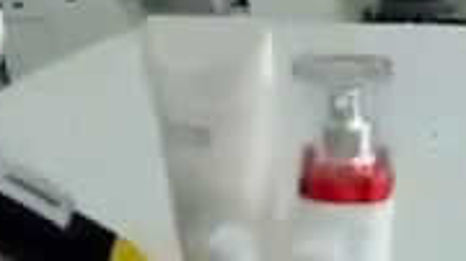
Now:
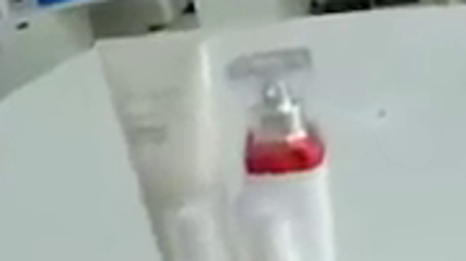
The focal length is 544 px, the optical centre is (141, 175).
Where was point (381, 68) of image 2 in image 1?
[438, 88]
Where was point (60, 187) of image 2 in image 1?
[86, 172]
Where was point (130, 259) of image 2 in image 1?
out of view
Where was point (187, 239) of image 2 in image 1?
out of view
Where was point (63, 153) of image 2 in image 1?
[94, 135]
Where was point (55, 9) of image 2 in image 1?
out of view
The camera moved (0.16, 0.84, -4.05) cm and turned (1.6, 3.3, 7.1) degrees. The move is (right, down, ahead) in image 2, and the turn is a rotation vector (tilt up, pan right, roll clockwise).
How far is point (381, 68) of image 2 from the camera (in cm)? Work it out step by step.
In image 1: (438, 88)
Lens distortion: too large to triangulate
Estimated depth ≈ 68.4 cm
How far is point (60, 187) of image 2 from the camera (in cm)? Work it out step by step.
In image 1: (86, 172)
Lens distortion: small
With the camera's turn undone = (86, 172) rotated by (-1.6, -3.3, -7.1) degrees = (55, 196)
Disparity in y = 196 - 187 = 9 px, too small to triangulate
Estimated depth ≈ 58.6 cm
